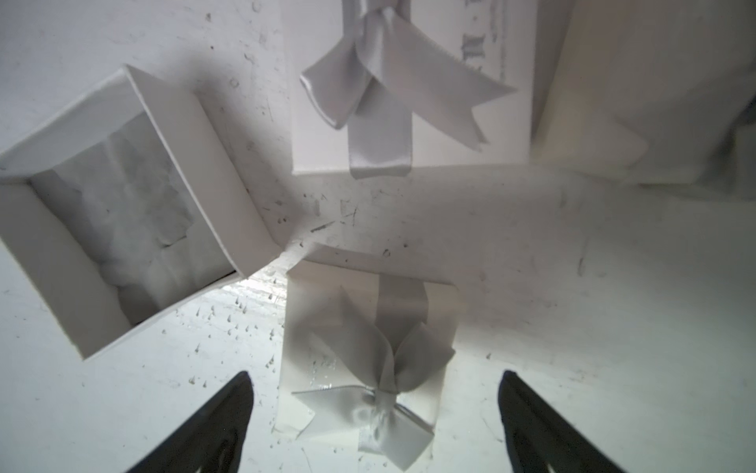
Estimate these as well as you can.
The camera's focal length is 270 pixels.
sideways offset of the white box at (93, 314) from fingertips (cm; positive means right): -11.2
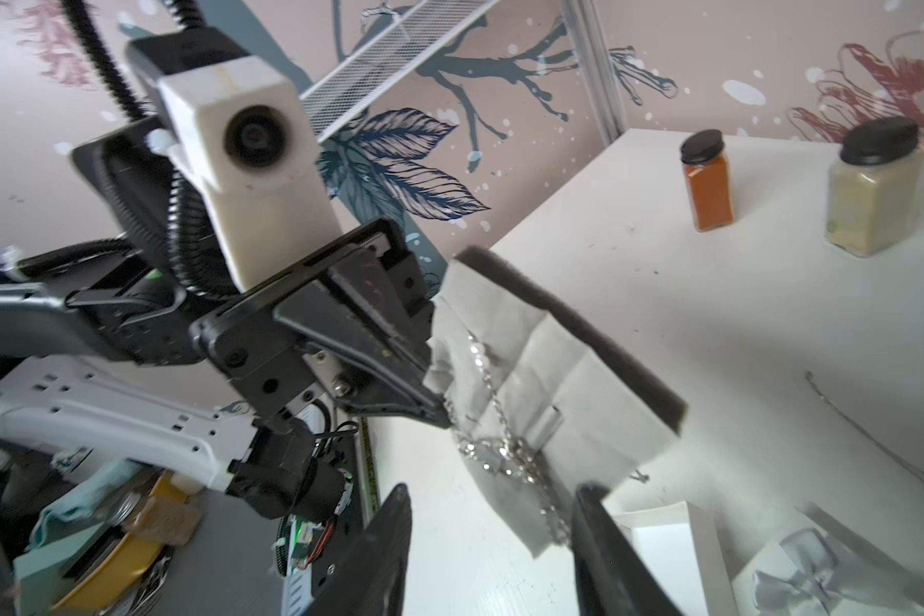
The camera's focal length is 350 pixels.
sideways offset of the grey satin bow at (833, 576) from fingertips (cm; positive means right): 19.9
